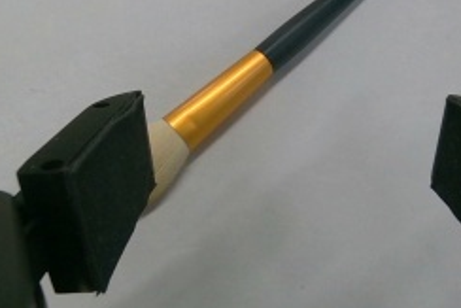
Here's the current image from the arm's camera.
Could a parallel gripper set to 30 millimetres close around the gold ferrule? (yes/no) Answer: Yes
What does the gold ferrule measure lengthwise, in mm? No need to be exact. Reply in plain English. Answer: Along its longest axis, the gold ferrule measures 45 millimetres.
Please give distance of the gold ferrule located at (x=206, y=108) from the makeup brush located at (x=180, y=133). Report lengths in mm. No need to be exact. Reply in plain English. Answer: A straight line from the gold ferrule located at (x=206, y=108) to the makeup brush located at (x=180, y=133) would be 14 millimetres long.
